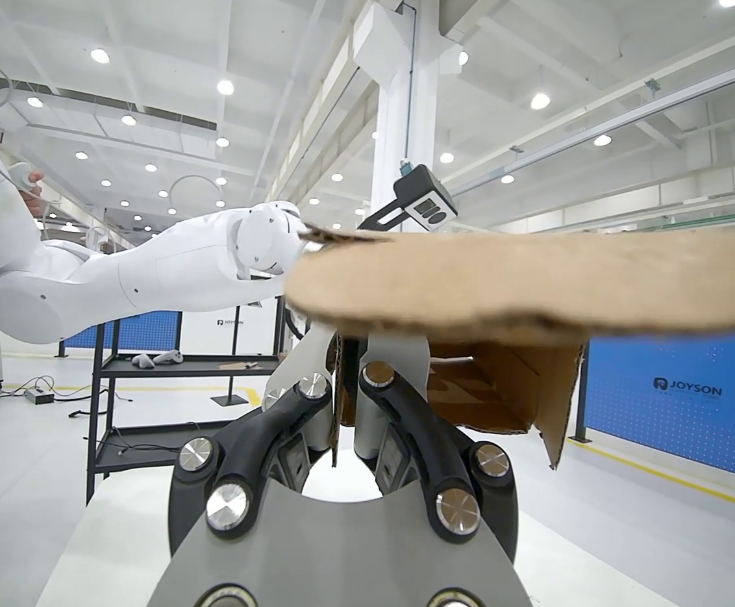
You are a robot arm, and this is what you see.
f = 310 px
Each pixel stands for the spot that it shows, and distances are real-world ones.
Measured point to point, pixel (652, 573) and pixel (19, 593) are 231.1 cm apart.
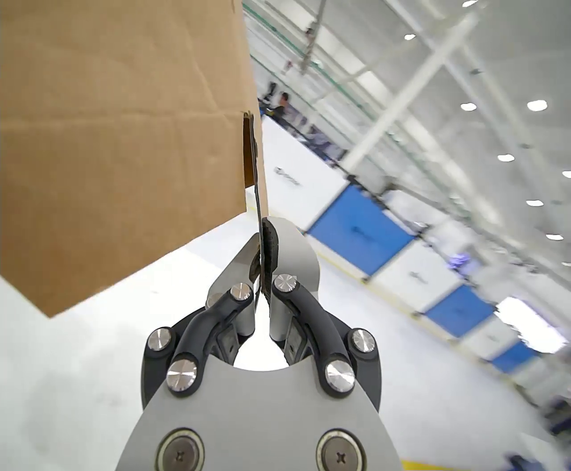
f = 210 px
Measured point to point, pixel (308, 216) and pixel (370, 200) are 92.6 cm apart.
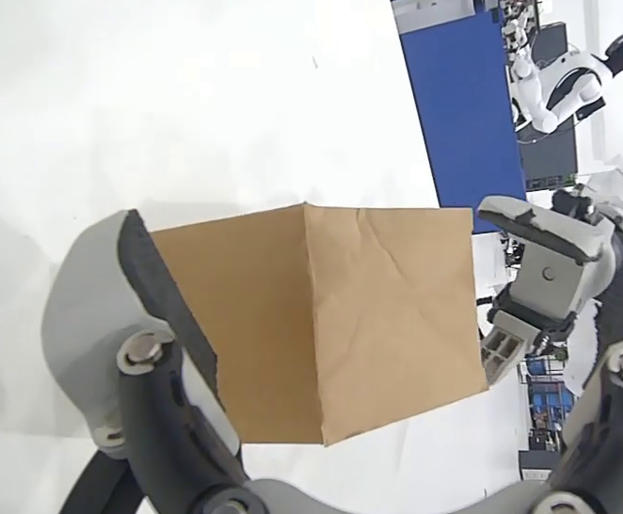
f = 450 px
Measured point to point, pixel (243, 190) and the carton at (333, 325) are 12.6 cm apart.
